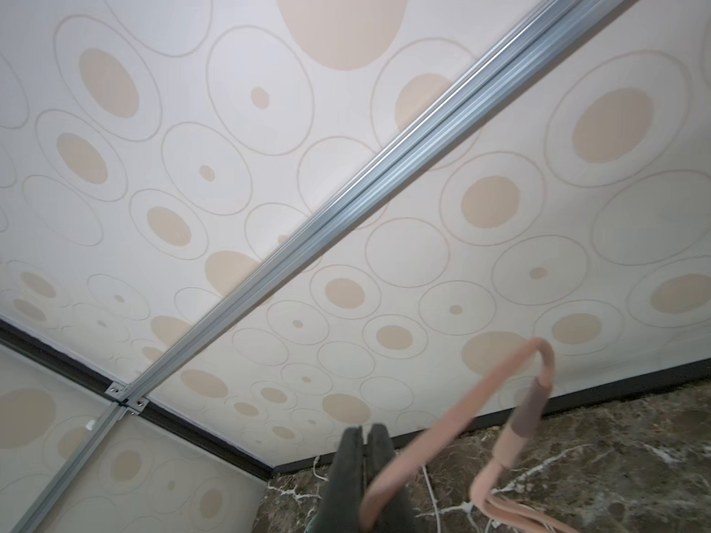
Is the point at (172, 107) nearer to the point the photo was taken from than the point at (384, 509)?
Nope.
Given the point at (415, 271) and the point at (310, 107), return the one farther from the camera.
The point at (415, 271).
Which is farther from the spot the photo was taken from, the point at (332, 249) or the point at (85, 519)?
The point at (85, 519).
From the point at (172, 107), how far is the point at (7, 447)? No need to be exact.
~0.74 metres.
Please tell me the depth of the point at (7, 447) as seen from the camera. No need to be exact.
~0.62 metres.
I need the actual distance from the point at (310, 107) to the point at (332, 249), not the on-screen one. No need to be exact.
~0.16 metres.
